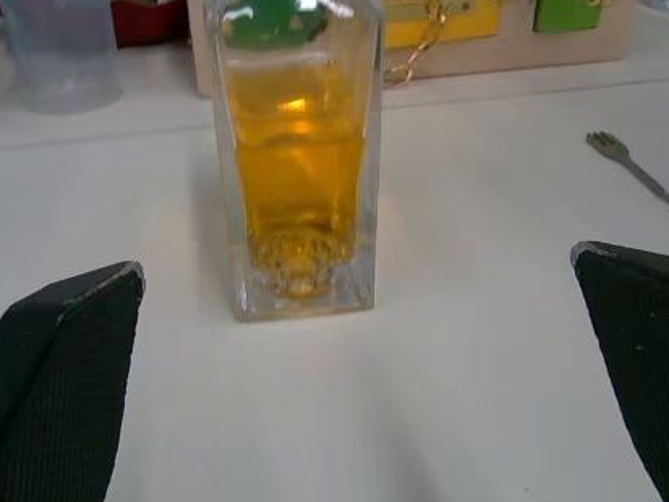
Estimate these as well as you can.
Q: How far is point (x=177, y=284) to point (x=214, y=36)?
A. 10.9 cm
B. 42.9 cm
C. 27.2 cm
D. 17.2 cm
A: A
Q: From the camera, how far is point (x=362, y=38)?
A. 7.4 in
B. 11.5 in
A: A
